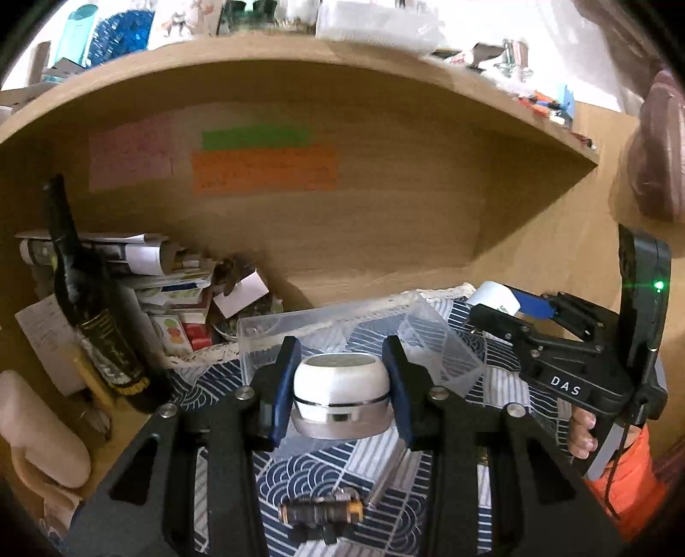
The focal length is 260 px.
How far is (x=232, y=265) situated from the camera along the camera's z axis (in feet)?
1.080

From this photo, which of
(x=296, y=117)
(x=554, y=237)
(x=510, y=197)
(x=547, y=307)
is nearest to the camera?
(x=547, y=307)

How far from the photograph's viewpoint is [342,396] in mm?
89

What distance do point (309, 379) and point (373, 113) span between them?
360 mm

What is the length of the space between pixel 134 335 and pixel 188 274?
0.334 ft

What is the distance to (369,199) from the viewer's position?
395mm

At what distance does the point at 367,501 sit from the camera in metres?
0.186

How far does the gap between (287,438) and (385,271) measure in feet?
1.142

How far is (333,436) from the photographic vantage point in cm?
9.0

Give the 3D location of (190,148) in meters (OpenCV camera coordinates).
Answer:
(-0.199, -0.168, 0.272)

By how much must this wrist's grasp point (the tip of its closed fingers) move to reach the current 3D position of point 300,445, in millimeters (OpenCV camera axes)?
(-40, 125, 81)

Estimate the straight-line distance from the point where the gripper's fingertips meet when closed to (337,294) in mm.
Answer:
341

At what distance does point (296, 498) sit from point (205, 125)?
1.436 feet

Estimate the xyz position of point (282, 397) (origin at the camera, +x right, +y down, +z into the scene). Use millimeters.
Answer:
(-21, 41, 82)

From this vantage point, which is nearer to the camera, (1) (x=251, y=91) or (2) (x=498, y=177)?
(1) (x=251, y=91)

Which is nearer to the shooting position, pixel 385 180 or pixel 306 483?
pixel 306 483

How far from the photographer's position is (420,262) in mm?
495

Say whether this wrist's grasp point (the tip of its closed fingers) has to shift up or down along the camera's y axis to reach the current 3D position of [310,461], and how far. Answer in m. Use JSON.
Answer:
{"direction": "down", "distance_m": 0.157}

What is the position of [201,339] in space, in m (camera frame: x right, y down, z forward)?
(-0.184, 0.081, 0.302)

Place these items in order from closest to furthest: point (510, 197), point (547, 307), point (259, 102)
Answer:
point (547, 307) → point (259, 102) → point (510, 197)

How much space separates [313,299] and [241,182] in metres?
0.232

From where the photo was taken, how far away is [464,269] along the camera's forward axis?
0.544 m

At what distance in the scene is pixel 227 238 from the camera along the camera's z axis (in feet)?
1.164

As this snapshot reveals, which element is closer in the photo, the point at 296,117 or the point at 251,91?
the point at 251,91

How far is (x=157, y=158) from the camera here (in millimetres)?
259

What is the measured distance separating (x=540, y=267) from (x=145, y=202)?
62.9 cm

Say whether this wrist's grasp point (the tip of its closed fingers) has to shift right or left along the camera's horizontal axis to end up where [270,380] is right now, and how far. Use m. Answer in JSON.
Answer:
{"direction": "left", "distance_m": 0.026}
